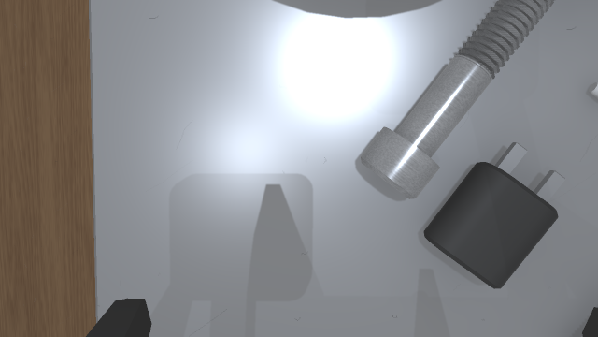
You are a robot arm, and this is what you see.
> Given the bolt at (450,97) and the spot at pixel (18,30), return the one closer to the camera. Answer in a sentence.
The nearer to the camera, of the bolt at (450,97) and the spot at pixel (18,30), is the bolt at (450,97).
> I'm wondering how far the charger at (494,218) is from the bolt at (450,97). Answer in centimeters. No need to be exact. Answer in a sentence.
The vector from the bolt at (450,97) to the charger at (494,218) has a length of 6 cm.
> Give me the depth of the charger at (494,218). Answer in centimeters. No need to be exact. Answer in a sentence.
Along the camera's viewing axis, the charger at (494,218) is 19 cm out.
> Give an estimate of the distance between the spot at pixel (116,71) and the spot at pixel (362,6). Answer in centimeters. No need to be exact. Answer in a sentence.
The spot at pixel (362,6) lies at a distance from the spot at pixel (116,71) of about 12 cm.
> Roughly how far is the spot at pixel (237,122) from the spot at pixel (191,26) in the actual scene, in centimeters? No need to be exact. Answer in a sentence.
The real-world distance between the spot at pixel (237,122) and the spot at pixel (191,26) is approximately 5 cm.
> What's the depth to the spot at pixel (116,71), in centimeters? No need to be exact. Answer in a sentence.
From the viewpoint of this photo, the spot at pixel (116,71) is 21 cm away.
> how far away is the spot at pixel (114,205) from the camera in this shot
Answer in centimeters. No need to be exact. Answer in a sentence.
From the lens, the spot at pixel (114,205) is about 22 cm away.
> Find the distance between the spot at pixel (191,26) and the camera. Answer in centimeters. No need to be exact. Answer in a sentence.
The z-distance from the camera to the spot at pixel (191,26) is 20 cm.
